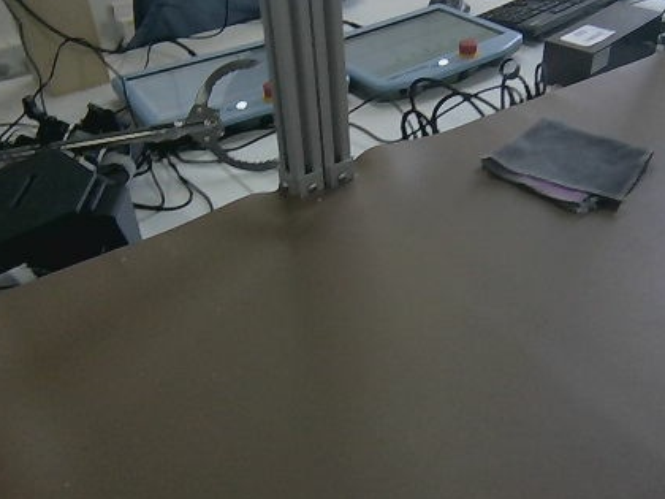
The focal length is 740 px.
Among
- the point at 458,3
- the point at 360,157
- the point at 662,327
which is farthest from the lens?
the point at 458,3

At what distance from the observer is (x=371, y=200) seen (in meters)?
0.676

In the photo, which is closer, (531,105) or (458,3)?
(531,105)

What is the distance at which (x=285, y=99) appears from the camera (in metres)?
0.629

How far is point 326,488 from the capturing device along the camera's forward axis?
43.5 centimetres

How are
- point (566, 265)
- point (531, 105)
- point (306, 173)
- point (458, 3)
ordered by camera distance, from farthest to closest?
point (458, 3) → point (531, 105) → point (306, 173) → point (566, 265)

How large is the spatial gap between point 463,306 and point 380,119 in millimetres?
507

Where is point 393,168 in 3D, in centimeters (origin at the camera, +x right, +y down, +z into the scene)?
(6.0, -7.9, 72.1)

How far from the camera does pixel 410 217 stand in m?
0.653

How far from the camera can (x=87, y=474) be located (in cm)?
45.2

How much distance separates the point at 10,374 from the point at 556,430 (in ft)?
1.221

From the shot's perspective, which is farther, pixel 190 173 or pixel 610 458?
pixel 190 173

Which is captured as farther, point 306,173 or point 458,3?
point 458,3

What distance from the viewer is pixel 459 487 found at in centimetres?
43.0

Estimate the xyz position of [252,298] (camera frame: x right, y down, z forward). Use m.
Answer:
(-0.062, 0.038, 0.575)

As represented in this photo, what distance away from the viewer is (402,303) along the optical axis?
0.563 metres

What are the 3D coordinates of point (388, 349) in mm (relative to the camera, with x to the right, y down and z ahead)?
(40, 71, 523)

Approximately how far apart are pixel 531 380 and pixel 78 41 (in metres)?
0.899

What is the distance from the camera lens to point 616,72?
881 millimetres

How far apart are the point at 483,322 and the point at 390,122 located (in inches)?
20.23

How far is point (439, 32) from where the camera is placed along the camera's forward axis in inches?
48.17

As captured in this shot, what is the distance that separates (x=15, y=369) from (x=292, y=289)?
0.206 metres

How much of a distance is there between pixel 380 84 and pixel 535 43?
1.066 feet
